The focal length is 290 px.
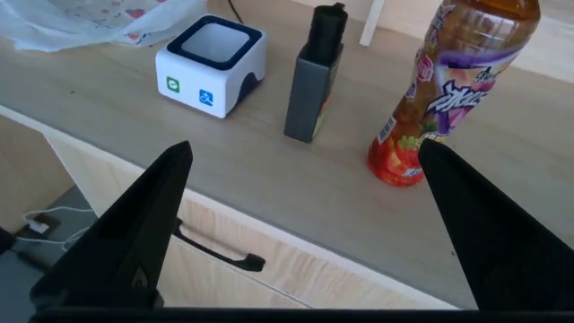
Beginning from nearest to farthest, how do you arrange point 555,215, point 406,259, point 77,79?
1. point 406,259
2. point 555,215
3. point 77,79

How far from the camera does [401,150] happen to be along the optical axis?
26.5cm

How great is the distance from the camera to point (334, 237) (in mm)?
268

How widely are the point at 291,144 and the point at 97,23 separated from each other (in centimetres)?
38.3

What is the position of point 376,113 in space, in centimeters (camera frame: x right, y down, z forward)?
(12.1, -6.2, 38.3)

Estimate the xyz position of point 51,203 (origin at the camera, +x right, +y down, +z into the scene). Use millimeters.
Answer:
(-1013, 186, 1269)

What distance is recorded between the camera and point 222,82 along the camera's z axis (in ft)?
1.00

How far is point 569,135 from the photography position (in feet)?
1.30

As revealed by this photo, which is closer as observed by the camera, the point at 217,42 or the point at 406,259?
the point at 406,259

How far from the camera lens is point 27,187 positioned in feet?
3.76

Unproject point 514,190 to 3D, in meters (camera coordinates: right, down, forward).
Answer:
(0.260, 0.034, 0.326)

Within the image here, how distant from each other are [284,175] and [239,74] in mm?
126

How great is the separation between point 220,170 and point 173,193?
20.2 cm

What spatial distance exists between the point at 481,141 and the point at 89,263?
0.43 m

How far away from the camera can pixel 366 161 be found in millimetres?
329

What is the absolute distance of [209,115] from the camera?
351 mm

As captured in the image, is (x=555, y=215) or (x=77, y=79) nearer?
(x=555, y=215)

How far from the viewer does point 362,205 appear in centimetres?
29.2

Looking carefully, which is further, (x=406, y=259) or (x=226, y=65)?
(x=226, y=65)

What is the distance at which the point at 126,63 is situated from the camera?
40.3 centimetres

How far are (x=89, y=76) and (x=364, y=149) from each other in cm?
36.1

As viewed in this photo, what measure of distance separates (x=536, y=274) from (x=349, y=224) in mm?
211

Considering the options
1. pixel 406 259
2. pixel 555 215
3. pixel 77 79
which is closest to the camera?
pixel 406 259
